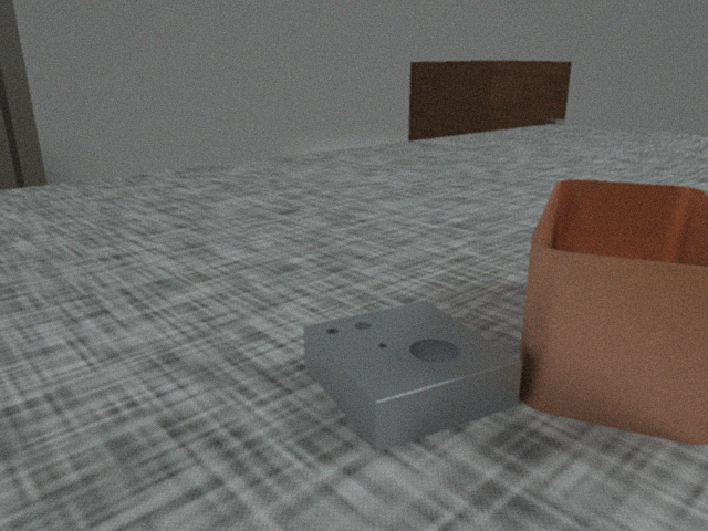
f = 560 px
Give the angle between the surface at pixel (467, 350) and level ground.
0 degrees
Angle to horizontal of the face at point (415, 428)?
90 degrees
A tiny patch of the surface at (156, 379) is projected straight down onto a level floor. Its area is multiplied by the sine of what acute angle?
90 degrees
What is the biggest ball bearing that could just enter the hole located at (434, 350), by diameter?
2 cm
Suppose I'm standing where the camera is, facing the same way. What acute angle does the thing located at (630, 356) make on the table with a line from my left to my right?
67 degrees
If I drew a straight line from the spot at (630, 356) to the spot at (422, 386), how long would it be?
8 cm
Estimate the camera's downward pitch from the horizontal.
19 degrees
